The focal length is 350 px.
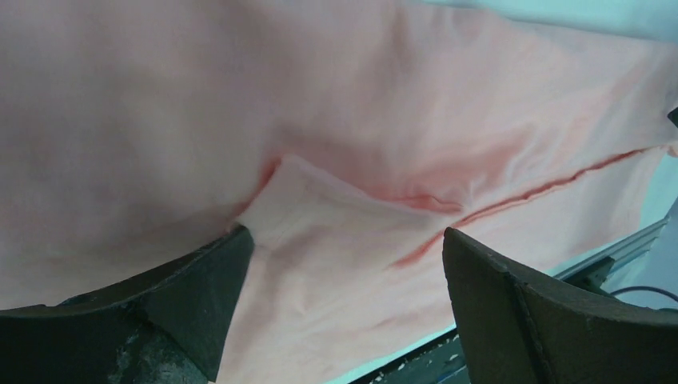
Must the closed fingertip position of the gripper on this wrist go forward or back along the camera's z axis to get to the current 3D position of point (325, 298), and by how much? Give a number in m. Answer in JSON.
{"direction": "forward", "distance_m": 0.053}

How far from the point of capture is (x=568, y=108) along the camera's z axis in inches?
9.68

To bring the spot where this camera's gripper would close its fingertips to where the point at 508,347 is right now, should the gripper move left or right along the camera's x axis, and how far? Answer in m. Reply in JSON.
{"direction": "right", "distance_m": 0.044}

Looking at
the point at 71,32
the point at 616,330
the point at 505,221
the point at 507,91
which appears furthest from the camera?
the point at 505,221

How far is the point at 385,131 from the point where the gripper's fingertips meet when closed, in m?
0.056

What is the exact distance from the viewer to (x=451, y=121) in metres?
0.189

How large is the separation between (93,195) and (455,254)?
0.129 metres

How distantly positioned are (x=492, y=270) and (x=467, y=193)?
0.452ft

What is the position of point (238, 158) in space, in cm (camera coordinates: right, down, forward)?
(-4.2, -1.5, 13.5)

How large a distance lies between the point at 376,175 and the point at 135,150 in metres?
0.108

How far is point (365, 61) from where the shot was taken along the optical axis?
0.144 m

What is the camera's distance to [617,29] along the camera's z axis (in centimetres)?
23.3

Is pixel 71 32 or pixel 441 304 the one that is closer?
pixel 71 32

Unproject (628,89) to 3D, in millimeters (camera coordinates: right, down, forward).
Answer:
(234, -88, 282)

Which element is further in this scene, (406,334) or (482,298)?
(406,334)

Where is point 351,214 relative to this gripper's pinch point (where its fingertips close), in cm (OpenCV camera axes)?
(0.5, -0.7, 3.2)

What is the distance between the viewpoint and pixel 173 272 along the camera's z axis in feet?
0.306

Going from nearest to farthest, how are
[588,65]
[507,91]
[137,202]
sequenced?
[137,202] < [507,91] < [588,65]

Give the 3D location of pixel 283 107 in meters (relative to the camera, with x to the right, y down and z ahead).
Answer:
(-0.024, -0.034, 0.135)

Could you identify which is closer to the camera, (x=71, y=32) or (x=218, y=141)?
(x=71, y=32)

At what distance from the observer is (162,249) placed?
0.446 feet

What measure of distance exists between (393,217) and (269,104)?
0.332 ft

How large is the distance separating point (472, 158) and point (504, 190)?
0.186 ft

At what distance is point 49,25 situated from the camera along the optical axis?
90 mm

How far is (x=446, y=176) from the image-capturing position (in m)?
0.208

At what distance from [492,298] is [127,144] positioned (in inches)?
4.86

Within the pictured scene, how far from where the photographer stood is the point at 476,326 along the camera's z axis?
4.30 inches
